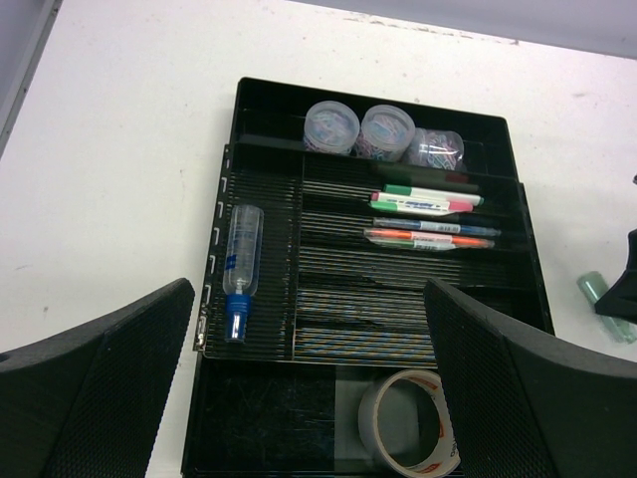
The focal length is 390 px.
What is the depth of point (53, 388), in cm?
7.4
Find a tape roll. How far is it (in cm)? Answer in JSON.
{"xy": [408, 423], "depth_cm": 35.8}
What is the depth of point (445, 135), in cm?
43.5
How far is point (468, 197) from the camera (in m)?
0.46
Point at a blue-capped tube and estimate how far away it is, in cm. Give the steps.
Position in the image: (240, 267)
Opposite edges: (233, 340), (249, 204)
Apparent size = √((249 − 233)² + (340 − 204)²) = 137 px
Actual size ≈ 13.2 cm
Distance from the camera = focal length × actual size ÷ apparent size = 390 × 13.2 ÷ 137 = 37.6 cm
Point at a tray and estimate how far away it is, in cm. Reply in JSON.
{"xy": [261, 105], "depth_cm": 45.5}
